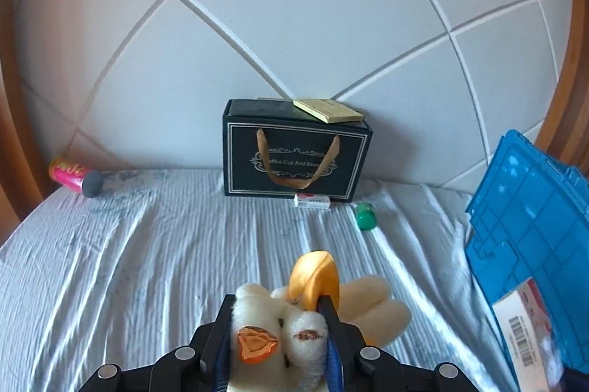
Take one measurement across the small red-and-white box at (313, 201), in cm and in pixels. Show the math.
Real size ≈ 7.8 cm
Edges: (293, 200), (330, 203)
Apparent size = √((330 − 293)² + (203 − 200)²) = 37 px
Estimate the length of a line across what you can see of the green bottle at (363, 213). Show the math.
Real size ≈ 5.9 cm
Edges: (361, 202), (368, 230)
Apparent size = √((368 − 361)² + (230 − 202)²) = 29 px
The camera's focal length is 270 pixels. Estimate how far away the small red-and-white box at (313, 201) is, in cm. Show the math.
Depth = focal length × real size / apparent size = 270 × 7.8 / 37 = 56.9 cm
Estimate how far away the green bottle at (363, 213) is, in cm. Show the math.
Depth = focal length × real size / apparent size = 270 × 5.9 / 29 = 54.9 cm
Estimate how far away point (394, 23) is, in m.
0.390
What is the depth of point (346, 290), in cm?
13.4
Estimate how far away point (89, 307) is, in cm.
34.1
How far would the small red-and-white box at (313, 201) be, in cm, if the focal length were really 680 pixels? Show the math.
Depth = focal length × real size / apparent size = 680 × 7.8 / 37 = 143.4 cm
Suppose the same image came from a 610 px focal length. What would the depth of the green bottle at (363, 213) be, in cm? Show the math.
Depth = focal length × real size / apparent size = 610 × 5.9 / 29 = 124.1 cm
